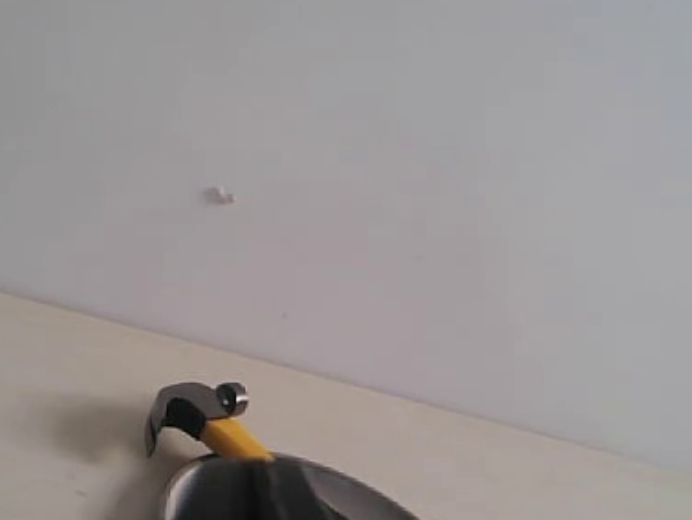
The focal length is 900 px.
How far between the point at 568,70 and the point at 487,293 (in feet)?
0.62

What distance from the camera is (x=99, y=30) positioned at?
59.9 cm

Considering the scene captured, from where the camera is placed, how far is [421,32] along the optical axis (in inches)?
25.91

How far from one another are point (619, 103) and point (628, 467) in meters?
0.34

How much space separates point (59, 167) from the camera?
0.63 m

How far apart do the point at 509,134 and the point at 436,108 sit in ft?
0.21

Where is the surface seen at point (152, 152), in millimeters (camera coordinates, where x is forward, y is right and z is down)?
(645, -140, -78)

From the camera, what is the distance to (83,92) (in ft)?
2.01

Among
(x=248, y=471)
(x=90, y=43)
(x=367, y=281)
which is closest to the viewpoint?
(x=248, y=471)

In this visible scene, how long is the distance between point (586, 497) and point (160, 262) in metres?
0.40

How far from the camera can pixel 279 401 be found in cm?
69.0

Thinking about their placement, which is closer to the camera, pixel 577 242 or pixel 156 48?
pixel 156 48

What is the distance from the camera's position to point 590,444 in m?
0.87

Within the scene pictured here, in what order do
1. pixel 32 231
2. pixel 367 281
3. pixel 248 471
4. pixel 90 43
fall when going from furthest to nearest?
pixel 367 281
pixel 32 231
pixel 90 43
pixel 248 471

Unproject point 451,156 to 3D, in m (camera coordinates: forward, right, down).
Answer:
(0.707, 0.080, -0.079)

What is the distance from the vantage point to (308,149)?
2.215 ft

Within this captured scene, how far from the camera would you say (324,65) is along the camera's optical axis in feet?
2.13

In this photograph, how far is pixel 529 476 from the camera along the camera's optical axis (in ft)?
2.48

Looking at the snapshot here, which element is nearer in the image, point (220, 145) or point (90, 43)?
point (90, 43)

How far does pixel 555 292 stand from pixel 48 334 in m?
0.42

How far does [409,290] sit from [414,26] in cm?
21.4

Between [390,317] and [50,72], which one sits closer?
[50,72]

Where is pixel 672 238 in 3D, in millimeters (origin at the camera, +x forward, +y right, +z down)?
(794, 270, -17)
